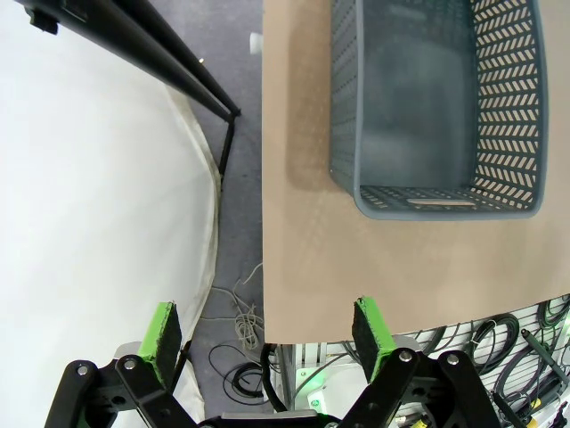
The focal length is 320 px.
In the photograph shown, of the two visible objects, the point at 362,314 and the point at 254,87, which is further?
the point at 254,87

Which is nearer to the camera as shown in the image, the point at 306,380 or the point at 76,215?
the point at 76,215

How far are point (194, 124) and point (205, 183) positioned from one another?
0.217m

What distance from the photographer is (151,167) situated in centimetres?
64.6

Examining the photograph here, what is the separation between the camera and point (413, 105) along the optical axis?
351 millimetres

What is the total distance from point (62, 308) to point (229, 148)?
956 millimetres

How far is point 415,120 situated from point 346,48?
14.4 cm

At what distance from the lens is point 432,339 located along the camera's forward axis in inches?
23.41

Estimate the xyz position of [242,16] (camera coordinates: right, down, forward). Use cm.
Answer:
(-16.5, -77.7, 109.7)

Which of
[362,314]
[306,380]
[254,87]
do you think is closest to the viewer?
[362,314]

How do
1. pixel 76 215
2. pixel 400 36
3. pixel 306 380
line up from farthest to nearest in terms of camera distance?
pixel 306 380 > pixel 76 215 > pixel 400 36

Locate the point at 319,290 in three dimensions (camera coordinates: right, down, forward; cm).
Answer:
(4.3, 9.4, 39.5)

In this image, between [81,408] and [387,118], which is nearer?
[81,408]

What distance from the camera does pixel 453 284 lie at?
0.416 m

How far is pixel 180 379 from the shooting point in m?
1.268

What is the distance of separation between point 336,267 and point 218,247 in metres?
0.962

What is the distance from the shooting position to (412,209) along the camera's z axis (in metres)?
0.258

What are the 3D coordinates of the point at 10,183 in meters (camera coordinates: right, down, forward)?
(-0.284, -0.033, 0.246)

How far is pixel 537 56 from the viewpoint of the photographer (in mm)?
235

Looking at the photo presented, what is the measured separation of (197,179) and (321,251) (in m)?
0.722

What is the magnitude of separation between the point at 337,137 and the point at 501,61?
0.237 m

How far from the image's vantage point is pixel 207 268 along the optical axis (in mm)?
1206

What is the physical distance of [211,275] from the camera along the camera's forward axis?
1.295 m
